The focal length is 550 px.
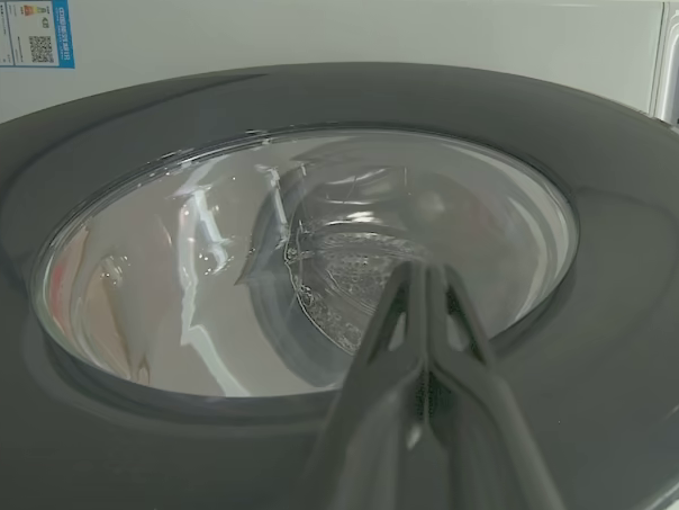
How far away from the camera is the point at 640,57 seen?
412 millimetres

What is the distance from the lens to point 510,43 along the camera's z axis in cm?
42.4

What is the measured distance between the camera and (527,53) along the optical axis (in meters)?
0.423

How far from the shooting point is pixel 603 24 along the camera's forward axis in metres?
0.403

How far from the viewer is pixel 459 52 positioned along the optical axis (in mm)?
439

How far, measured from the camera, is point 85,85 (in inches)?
22.48

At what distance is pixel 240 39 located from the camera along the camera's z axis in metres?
0.512

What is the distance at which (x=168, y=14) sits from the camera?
521mm

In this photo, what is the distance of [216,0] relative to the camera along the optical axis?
19.76 inches
